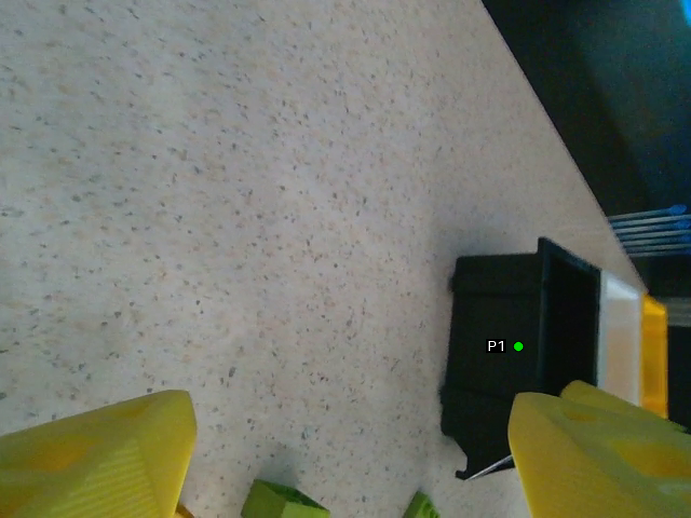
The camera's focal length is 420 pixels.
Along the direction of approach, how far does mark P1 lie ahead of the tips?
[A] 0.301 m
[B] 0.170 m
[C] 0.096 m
[B]
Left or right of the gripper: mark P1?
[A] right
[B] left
[A]
